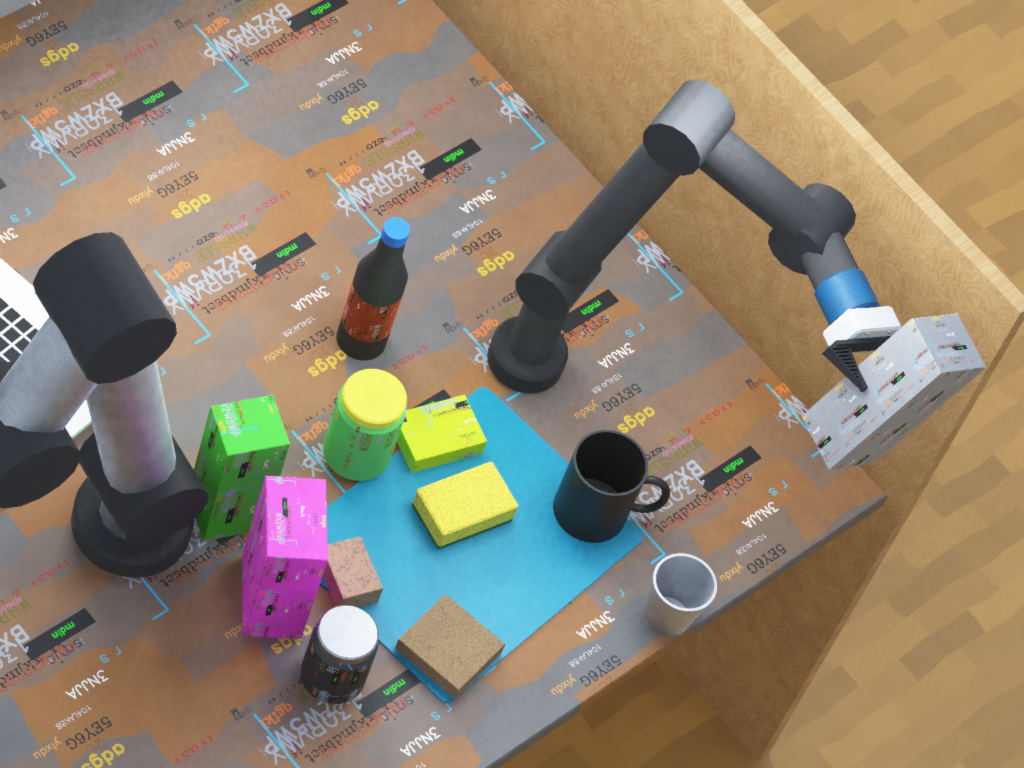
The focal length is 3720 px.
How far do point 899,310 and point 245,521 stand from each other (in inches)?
31.21

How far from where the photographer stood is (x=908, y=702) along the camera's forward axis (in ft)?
16.843

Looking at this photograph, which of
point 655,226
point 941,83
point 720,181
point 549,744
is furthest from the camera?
point 941,83

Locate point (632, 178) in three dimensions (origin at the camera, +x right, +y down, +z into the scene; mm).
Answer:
(130, -222, 4012)

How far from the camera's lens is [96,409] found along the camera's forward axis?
3.849m

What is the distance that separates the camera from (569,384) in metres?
4.394

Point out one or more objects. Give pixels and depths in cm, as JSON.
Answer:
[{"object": "box", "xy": [238, 463], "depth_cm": 404.6}]

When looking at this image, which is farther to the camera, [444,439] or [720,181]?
[444,439]

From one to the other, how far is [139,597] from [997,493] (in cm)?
166.1

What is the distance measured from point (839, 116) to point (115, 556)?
95.4 cm

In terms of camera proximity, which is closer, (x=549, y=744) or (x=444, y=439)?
(x=444, y=439)

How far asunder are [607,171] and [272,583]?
85.9cm

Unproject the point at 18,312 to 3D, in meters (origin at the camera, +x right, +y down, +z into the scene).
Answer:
(-0.568, -0.082, 4.274)

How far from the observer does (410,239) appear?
14.628 feet

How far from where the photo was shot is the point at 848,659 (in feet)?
16.899

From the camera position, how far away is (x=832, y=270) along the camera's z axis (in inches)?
160.70

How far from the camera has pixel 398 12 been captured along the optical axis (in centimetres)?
464.0

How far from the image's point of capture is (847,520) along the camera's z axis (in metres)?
4.373
